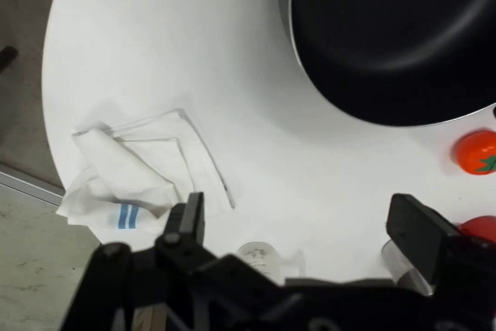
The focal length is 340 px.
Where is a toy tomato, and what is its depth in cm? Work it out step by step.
Position in the image: (482, 148)
Edge pixels: (482, 130), (482, 174)
Size in pixels = 174 − 130 = 44 px
Physical size ≈ 5.6 cm
Distance from the camera = focal length × physical size / size in pixels = 340 × 5.6 / 44 = 43.3 cm
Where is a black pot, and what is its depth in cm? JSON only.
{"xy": [411, 62], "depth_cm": 36.8}
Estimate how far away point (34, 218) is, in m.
1.614
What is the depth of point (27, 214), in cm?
159.5
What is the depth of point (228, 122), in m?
0.438
